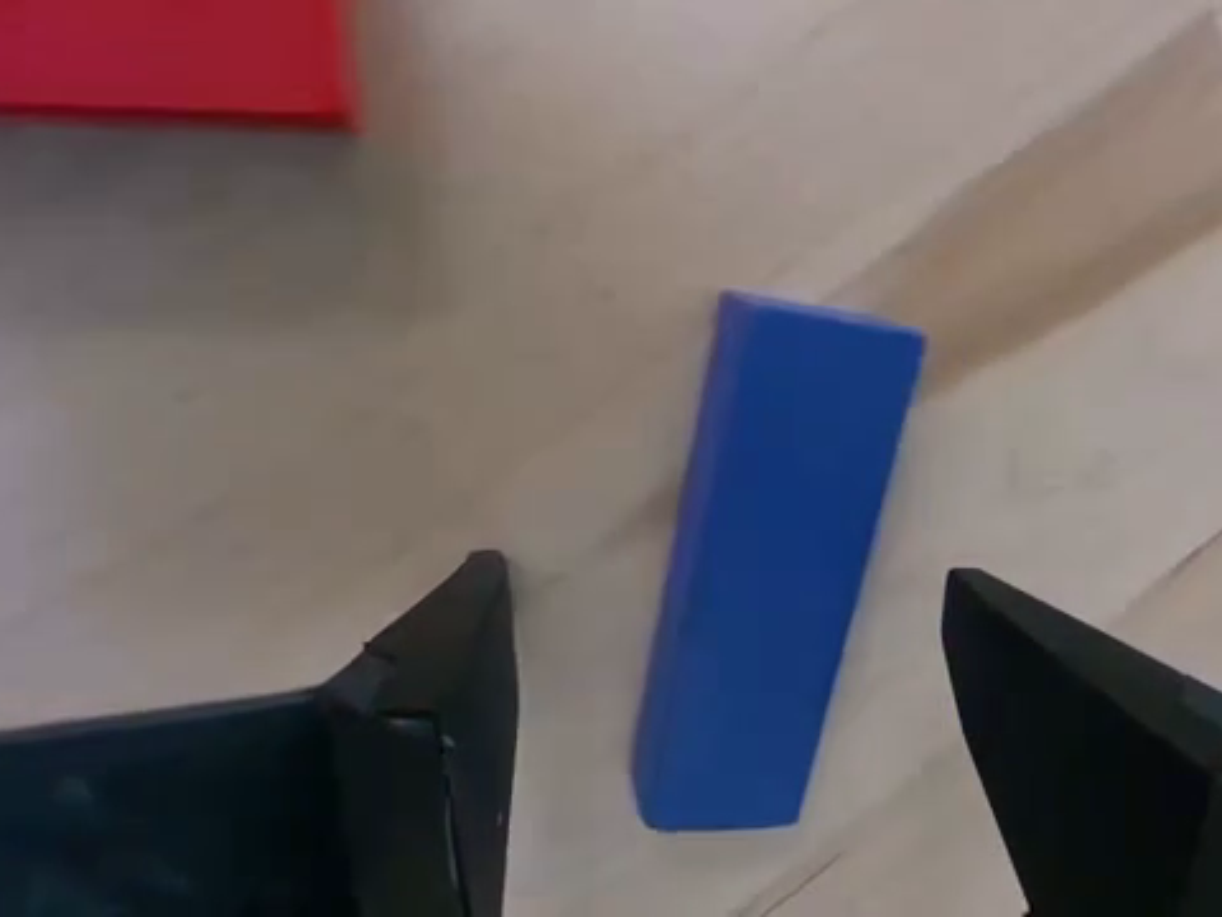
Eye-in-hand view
What is the camera-frame offset (left/right, up/down, forward/back) of the red block located at <212, 59> relative to the blue bar block located at <810, 370>? In cm, please. Positive means left and down and forward. Answer: [6.5, -3.0, -2.3]
Is the blue bar block located at <810, 370> under 1 cm wide? True or false? Answer: False.
